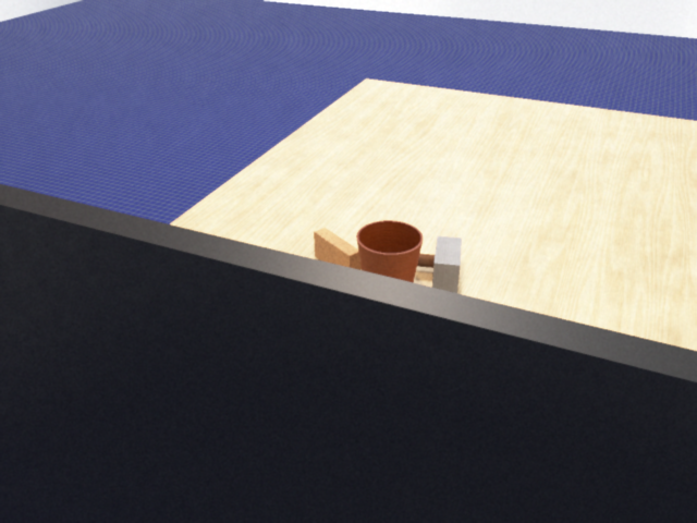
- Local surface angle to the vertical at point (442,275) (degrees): 0
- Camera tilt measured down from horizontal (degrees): 33
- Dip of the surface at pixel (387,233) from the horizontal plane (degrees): 82
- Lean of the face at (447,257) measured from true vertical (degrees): 90
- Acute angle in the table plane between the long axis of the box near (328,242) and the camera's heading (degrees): 38
